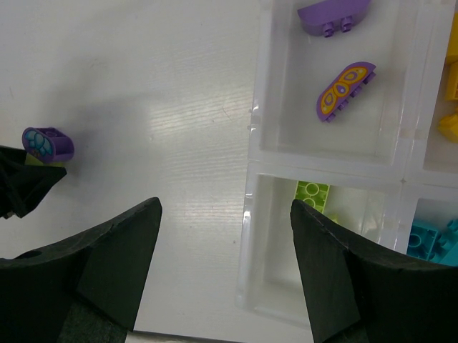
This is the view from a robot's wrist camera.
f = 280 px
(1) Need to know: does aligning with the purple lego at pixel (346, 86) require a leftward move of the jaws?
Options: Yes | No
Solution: No
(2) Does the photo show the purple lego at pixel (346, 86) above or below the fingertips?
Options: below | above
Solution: above
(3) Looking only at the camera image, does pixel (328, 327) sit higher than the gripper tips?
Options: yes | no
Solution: no
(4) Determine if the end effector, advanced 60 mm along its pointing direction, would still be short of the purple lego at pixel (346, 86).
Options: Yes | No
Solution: Yes
